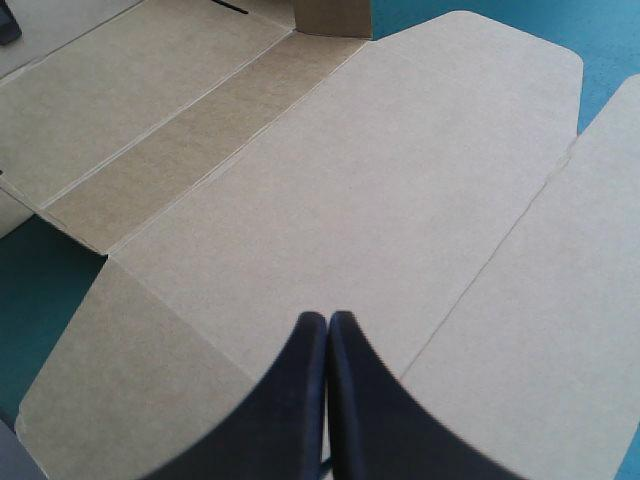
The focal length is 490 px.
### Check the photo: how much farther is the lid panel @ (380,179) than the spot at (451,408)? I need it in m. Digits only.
0.097

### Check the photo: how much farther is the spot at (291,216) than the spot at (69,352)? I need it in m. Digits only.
0.051

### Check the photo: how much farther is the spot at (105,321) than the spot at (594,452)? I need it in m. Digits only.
0.057

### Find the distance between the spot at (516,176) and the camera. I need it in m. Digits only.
0.334

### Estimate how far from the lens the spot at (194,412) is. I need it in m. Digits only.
0.249

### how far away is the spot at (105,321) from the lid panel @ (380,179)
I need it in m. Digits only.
0.193

